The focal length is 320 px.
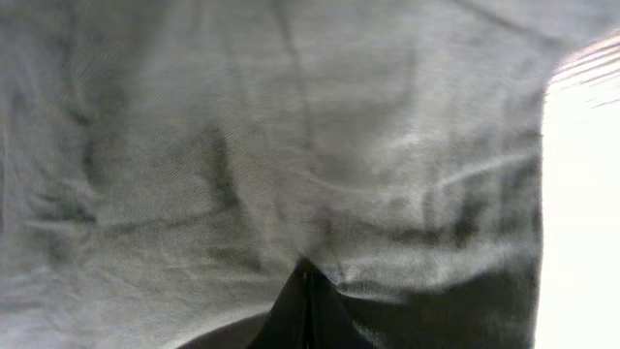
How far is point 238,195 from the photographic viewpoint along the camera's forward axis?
0.096m

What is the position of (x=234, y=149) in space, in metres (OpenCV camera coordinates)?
(-0.022, -0.007, 0.094)

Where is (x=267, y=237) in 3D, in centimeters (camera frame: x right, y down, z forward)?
(-1.2, 2.0, 9.9)

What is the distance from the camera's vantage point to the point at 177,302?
4.31 inches

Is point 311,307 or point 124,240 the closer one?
point 311,307

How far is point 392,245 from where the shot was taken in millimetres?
98

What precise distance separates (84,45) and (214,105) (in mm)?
38

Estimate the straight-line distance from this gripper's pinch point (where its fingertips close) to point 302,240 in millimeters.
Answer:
14

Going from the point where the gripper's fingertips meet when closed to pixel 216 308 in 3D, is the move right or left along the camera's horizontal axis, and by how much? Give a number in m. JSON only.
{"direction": "left", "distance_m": 0.031}

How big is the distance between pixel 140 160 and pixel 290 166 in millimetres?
46

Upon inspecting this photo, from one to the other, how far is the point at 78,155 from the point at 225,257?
5.4 cm

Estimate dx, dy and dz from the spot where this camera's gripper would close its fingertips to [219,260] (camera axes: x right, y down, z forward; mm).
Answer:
(-28, -7, 7)

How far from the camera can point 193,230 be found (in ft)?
0.329

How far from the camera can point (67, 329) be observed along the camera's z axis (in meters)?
0.117

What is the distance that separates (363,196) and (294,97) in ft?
0.118

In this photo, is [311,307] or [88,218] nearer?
[311,307]

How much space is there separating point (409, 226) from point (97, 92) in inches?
3.97

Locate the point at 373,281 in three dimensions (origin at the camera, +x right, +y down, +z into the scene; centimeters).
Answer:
(2.1, 3.5, 10.1)

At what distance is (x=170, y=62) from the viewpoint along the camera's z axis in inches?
3.45

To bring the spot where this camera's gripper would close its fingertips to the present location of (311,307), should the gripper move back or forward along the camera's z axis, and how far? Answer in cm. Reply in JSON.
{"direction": "back", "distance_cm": 2.1}

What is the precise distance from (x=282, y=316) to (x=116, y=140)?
71mm

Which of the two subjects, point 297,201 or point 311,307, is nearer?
point 311,307

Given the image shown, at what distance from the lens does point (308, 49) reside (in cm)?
8.5

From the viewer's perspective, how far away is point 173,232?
0.330 ft

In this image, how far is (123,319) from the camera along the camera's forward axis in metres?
0.114
